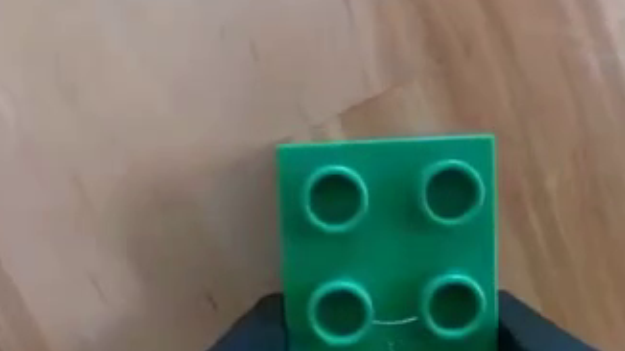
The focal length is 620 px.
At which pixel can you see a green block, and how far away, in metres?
(390, 338), 0.088 metres

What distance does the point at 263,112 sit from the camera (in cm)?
10.1

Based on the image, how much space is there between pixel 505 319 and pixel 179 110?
0.196 feet

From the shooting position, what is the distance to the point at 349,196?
0.289 ft

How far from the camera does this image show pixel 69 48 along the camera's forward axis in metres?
0.10

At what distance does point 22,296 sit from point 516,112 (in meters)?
0.09

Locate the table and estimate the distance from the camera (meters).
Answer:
(43, 213), 0.102 meters

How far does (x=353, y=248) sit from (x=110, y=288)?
1.70 inches

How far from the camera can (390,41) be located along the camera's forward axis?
3.97 inches

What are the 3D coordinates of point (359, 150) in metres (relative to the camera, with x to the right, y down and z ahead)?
(0.007, -0.003, 0.088)

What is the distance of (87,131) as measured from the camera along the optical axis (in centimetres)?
10.1

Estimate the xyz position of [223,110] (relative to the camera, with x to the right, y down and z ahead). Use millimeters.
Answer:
(-14, -10, 101)

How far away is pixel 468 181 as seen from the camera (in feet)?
0.29

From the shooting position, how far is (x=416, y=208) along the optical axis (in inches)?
3.46

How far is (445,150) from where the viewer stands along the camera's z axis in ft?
0.29
